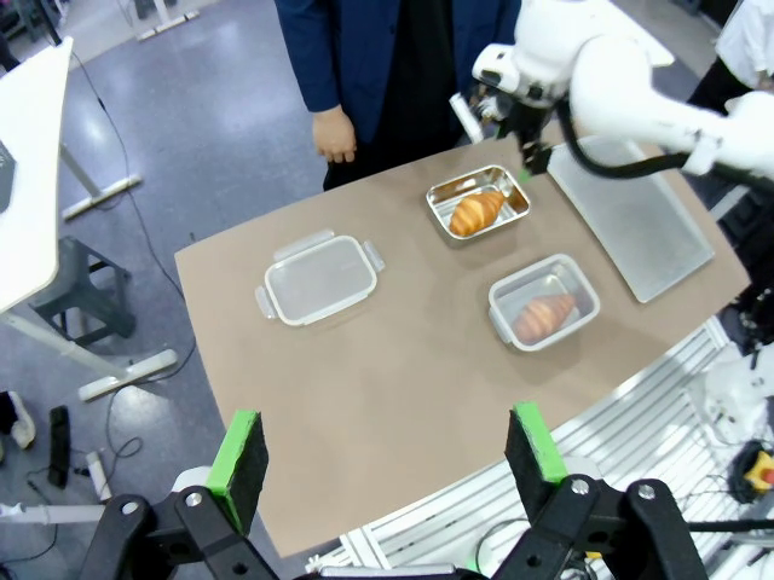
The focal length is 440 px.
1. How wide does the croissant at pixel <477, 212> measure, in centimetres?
My estimate is 6.9 cm.
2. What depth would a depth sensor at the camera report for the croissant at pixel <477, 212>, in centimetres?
Looks like 79.7 cm.
